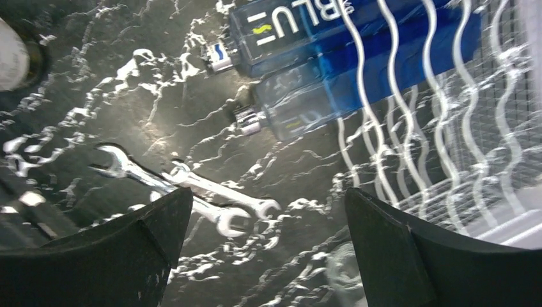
Lateral offset, tool tip to the dark wine bottle? Answer in inches. -> 9.3 in to the left
Tell me the distance from the camera to the dark wine bottle. Answer in inches. -> 10.4 in
